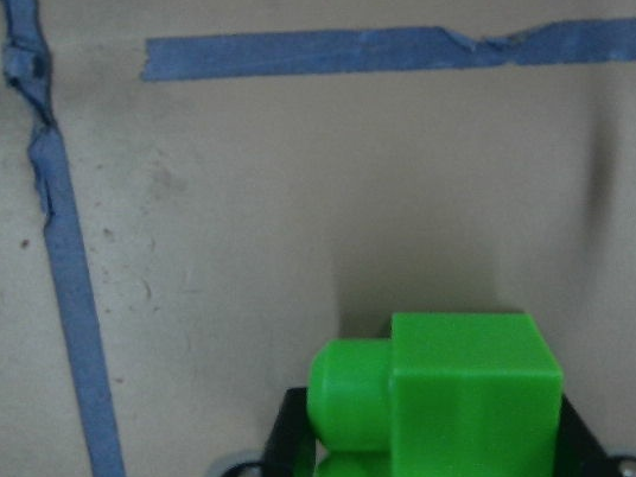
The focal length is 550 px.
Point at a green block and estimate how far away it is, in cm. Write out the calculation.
Location: (456, 399)
Edges: (309, 406), (559, 406)
Size in the image = 559 - 309 = 250 px
Real size: about 5.7 cm
Depth = focal length * real size / size in the image = 550 * 5.7 / 250 = 12.5 cm
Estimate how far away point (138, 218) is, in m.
0.15
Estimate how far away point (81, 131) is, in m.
0.14
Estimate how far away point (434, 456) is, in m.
0.12
